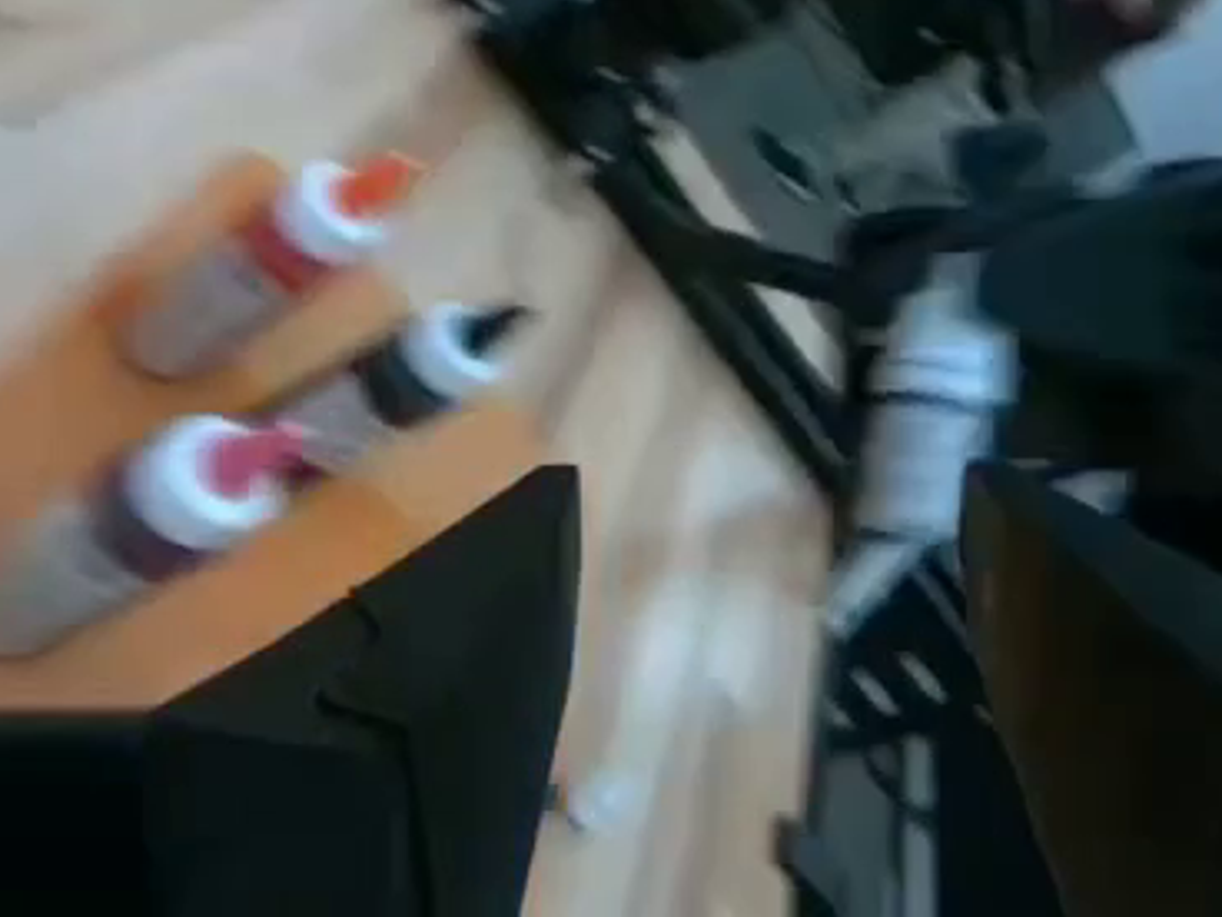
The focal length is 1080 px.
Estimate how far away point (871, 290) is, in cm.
18.7
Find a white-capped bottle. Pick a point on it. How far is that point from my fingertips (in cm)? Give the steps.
Where the fingertips would meet: pixel (781, 519), depth ≈ 11.0 cm
White-capped bottle: pixel (190, 496), depth ≈ 24.1 cm
Ahead = object depth - fingertip depth = 24.1 - 11.0 = 13.1 cm
Right of the fingertips ≈ -12.0 cm
Down from the fingertips ≈ 1.8 cm
Straight-line distance = √(ahead² + right² + down²) = √(13.1² + (-12.0)² + 1.8²) = 17.9 cm
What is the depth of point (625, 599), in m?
0.53
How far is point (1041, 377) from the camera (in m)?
0.18
